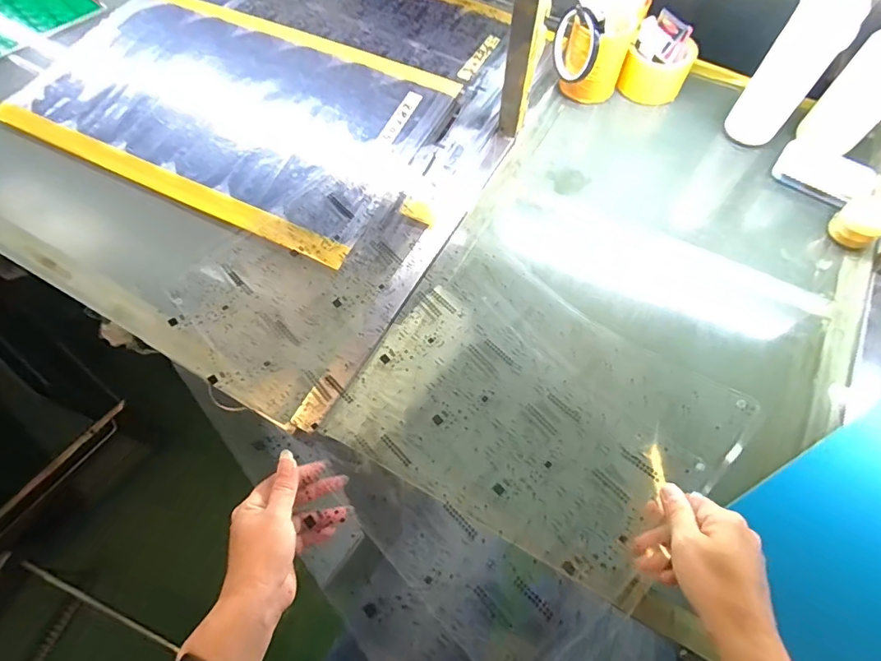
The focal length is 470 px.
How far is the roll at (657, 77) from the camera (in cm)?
69.8
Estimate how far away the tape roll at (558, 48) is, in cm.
65.4
